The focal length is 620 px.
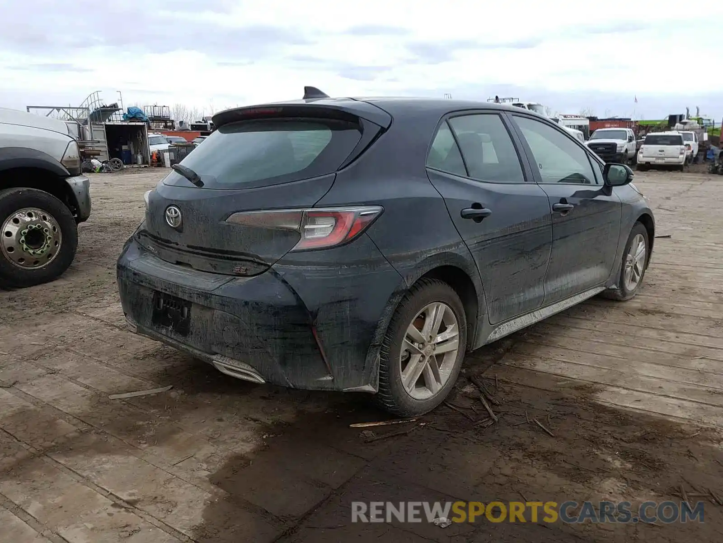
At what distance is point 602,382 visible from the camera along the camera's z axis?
12.2 ft

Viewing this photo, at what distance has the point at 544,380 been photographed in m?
3.75

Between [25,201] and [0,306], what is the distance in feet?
3.42

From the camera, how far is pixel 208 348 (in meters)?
2.98

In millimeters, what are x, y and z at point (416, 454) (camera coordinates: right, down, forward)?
(261, 861, 2904)

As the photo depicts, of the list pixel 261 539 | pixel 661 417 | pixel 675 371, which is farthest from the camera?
pixel 675 371

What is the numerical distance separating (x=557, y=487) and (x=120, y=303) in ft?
13.2

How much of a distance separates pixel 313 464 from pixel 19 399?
1.86m

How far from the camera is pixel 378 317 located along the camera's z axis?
286 cm

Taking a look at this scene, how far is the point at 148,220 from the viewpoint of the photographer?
11.3 feet

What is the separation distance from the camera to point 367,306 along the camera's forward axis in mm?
2816

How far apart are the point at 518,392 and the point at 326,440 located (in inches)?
47.7

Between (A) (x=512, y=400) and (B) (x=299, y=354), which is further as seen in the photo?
(A) (x=512, y=400)

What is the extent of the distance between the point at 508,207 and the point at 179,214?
1846 mm

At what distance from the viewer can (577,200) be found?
4.24m

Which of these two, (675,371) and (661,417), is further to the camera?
(675,371)

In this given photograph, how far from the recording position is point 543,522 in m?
2.42

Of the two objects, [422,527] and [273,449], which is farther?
[273,449]

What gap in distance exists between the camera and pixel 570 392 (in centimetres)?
358

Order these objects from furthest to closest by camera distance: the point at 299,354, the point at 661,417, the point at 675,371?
1. the point at 675,371
2. the point at 661,417
3. the point at 299,354

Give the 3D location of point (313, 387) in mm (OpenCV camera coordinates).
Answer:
(-220, 534, 2840)

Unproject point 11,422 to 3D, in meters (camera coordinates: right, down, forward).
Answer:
(-1.84, 0.79, 3.23)

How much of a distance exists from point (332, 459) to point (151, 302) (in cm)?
127
